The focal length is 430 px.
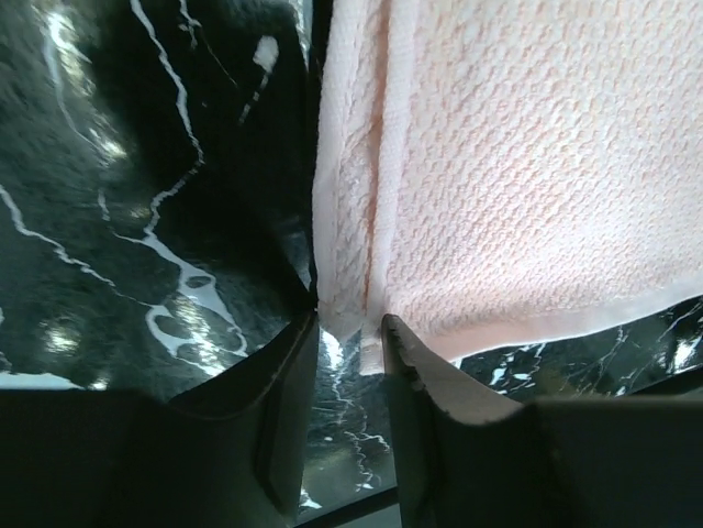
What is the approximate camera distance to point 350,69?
100 millimetres

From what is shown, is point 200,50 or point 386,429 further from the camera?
point 386,429

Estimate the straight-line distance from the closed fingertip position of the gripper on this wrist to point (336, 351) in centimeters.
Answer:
2.4

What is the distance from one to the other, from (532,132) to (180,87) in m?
0.098

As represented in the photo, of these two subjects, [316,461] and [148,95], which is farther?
[316,461]

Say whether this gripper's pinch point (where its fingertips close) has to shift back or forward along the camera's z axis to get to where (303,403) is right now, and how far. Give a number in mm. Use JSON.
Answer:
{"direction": "back", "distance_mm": 36}

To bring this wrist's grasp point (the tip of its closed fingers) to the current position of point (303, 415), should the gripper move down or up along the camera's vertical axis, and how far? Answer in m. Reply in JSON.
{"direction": "down", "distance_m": 0.020}

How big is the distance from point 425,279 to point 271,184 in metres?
0.065

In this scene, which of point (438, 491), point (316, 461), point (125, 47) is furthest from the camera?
point (316, 461)

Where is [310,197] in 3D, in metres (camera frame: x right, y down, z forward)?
(-0.012, -0.020, 0.120)

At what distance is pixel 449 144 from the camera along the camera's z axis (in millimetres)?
121

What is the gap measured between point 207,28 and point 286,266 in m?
0.068

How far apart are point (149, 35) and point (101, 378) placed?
106 millimetres

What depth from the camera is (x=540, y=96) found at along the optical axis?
0.396ft

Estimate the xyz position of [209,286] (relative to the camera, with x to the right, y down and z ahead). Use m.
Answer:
(-0.043, 0.006, 0.128)

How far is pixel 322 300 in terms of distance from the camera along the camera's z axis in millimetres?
142

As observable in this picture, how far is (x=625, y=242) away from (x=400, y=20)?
13.4 cm

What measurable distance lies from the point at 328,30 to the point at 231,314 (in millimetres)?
87

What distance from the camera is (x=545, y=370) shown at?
0.240m

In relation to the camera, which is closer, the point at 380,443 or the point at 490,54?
the point at 490,54

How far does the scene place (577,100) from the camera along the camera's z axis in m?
0.125

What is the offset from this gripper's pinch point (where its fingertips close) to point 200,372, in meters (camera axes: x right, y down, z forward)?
(-0.052, 0.017, 0.001)

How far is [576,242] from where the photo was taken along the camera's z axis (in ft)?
0.536

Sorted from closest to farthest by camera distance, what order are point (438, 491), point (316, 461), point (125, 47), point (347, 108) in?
point (438, 491), point (125, 47), point (347, 108), point (316, 461)

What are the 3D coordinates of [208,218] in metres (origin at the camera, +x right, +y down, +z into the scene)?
(-0.039, -0.013, 0.114)

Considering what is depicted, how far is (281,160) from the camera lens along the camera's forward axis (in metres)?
0.110

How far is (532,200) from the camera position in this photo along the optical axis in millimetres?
144
